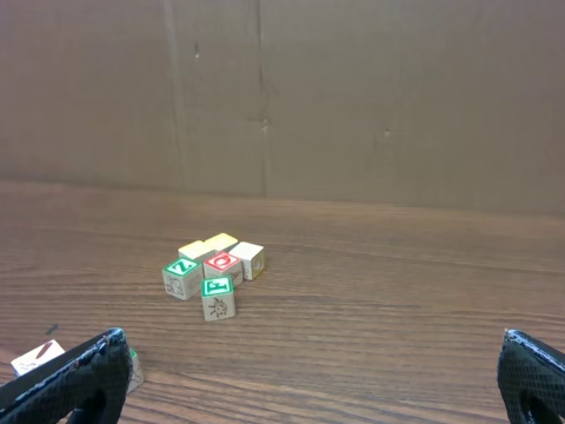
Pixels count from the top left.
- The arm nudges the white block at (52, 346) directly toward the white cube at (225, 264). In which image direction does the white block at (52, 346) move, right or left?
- right
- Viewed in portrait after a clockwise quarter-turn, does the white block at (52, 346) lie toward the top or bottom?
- top
